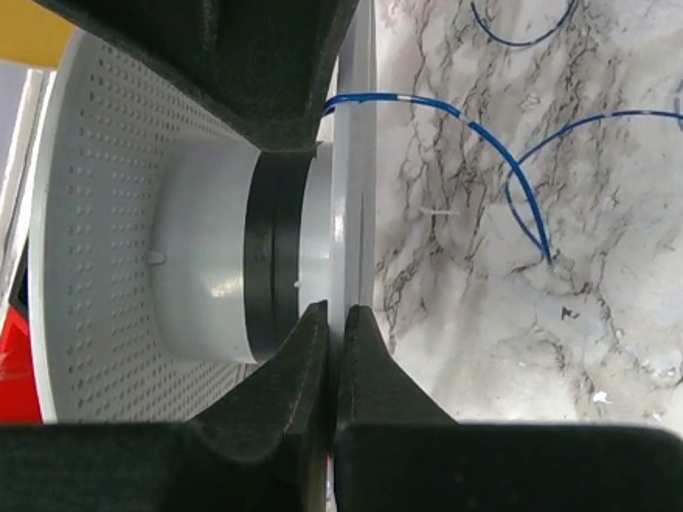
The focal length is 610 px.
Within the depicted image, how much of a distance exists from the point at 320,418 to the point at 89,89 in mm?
147

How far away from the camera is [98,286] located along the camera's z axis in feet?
0.609

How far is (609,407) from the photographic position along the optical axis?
31.2 cm

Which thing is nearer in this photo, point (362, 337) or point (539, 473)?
point (539, 473)

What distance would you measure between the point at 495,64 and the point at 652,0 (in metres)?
0.083

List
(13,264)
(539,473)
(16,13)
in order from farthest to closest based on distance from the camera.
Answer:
(13,264)
(16,13)
(539,473)

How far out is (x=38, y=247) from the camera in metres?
0.171

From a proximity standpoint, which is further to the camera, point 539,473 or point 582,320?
point 582,320

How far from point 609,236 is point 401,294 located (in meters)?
0.126

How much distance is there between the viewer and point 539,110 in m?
0.321

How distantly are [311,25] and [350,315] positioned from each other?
6.0 cm

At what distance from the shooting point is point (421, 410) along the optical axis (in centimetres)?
8.3

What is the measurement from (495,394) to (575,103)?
0.547 feet

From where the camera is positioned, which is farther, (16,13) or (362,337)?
(16,13)

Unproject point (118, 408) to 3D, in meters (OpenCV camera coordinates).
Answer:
(-0.069, 0.047, 0.193)

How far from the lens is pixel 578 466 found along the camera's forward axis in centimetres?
3.2

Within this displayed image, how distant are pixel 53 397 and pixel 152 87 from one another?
103 millimetres

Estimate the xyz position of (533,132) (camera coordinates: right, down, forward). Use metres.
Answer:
(0.104, -0.067, 0.323)

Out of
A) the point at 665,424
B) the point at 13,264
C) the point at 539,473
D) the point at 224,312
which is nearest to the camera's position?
the point at 539,473

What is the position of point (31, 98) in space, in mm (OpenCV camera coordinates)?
(-293, -150, 583)

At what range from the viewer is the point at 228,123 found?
125 millimetres

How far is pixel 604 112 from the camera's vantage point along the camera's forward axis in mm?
303

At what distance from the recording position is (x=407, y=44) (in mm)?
361
